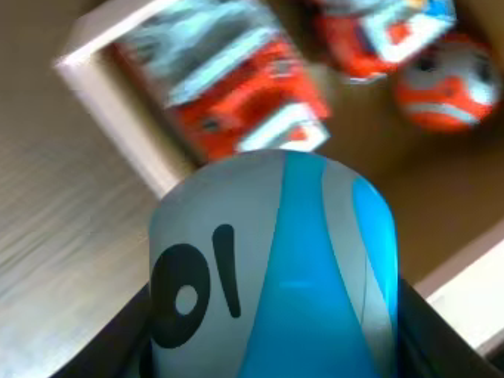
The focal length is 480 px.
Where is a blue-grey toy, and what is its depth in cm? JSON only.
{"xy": [272, 239], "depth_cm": 7.0}
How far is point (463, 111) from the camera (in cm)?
26.1
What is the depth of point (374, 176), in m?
0.32
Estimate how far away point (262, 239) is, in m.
0.07
